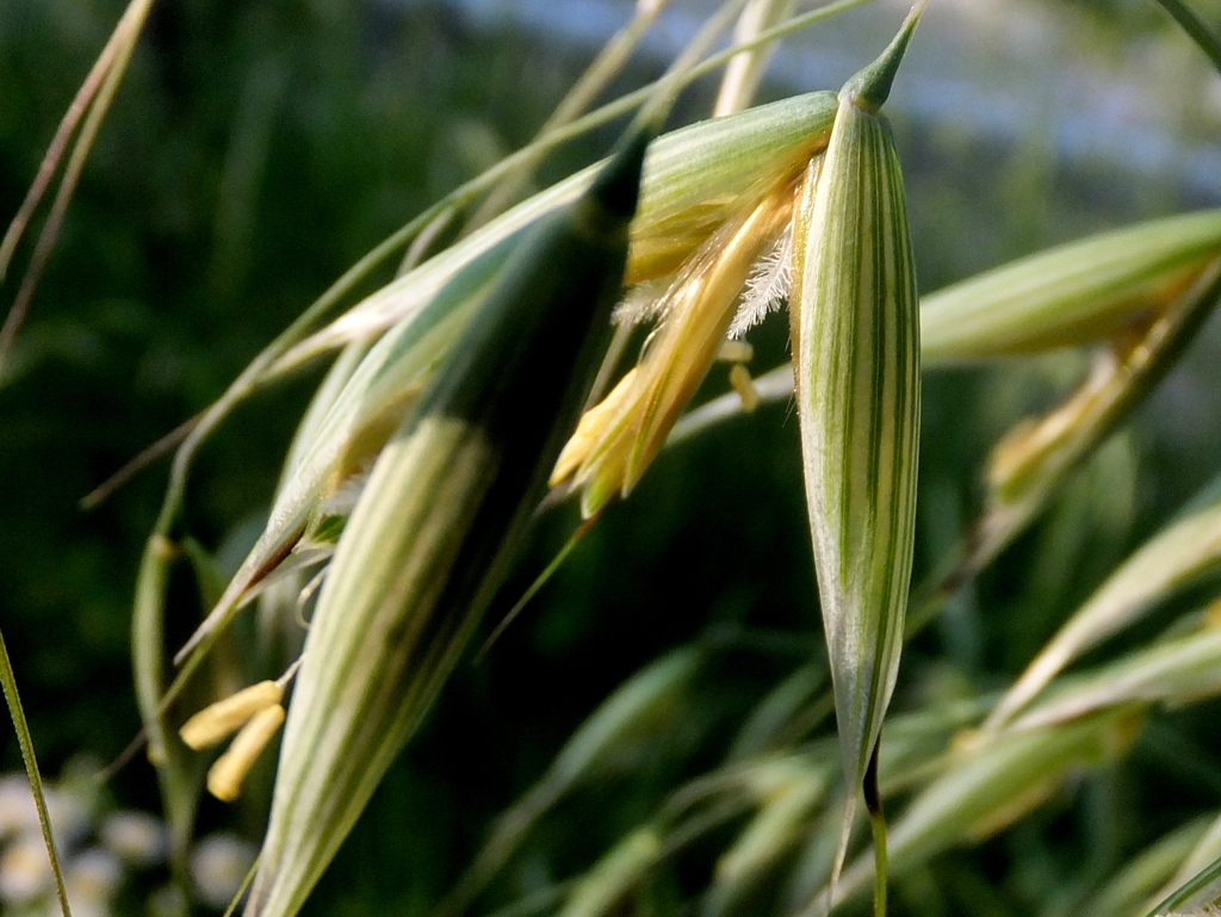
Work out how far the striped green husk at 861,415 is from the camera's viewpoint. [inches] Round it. 2 inches.
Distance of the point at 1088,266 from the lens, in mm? 76 millimeters.
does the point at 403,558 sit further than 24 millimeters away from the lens Yes.
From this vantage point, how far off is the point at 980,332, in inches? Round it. 3 inches.
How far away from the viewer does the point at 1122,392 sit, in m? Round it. 0.08 meters.
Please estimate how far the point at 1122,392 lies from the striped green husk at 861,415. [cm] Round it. 3 centimeters.
